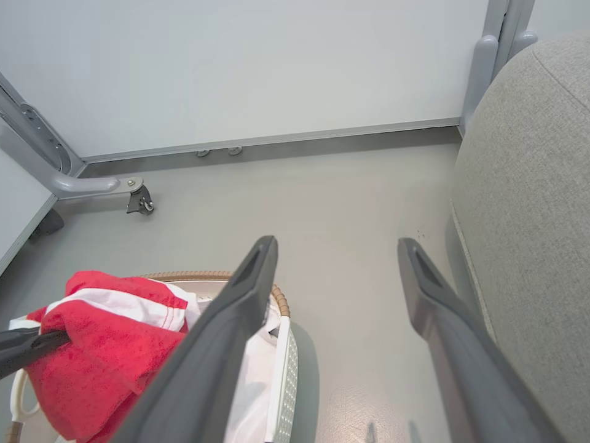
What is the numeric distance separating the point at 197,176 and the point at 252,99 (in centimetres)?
26.4

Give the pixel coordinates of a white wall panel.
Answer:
(240, 67)

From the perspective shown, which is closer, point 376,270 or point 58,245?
point 376,270

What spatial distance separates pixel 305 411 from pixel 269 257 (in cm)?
38.1

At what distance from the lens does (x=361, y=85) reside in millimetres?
575

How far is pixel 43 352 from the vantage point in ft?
0.733

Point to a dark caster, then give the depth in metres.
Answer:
[140, 200], 0.693 metres

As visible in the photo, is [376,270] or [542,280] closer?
[542,280]

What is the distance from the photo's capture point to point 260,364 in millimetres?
396

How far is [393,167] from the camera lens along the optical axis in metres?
0.651

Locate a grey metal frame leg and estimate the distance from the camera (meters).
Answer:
(86, 183), 0.703 meters

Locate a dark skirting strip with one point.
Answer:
(302, 145)

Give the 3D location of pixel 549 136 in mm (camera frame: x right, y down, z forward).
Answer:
(198, -67, 213)

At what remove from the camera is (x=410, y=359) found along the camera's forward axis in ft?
1.319

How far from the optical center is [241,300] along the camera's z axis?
82 mm

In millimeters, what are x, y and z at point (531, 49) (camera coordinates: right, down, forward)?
(234, -171, 270)

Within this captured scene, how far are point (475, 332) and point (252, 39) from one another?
597 millimetres

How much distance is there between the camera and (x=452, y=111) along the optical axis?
587 mm

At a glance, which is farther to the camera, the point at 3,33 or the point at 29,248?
the point at 29,248

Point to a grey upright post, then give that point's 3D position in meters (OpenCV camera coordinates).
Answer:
(484, 61), at (0.335, -0.283, 0.495)

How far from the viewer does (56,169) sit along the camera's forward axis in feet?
2.495

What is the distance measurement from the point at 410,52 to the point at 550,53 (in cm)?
31.3
